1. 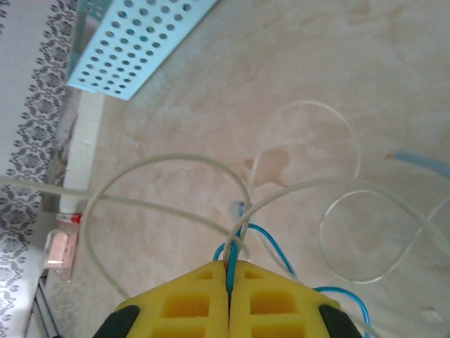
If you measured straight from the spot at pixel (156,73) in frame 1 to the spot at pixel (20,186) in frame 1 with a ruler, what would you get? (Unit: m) 0.431
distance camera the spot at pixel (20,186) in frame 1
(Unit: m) 0.570
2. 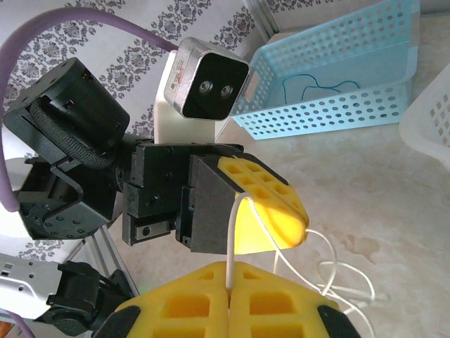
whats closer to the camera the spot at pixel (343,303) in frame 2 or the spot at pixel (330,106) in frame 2 spot at pixel (343,303) in frame 2
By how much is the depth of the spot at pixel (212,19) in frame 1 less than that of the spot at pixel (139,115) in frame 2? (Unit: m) 0.432
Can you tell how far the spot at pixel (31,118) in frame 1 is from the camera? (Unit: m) 0.575
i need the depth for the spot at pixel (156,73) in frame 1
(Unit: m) 0.355
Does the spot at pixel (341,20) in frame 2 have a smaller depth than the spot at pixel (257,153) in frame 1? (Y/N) N
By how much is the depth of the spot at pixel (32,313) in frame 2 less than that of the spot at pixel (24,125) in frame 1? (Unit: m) 0.202
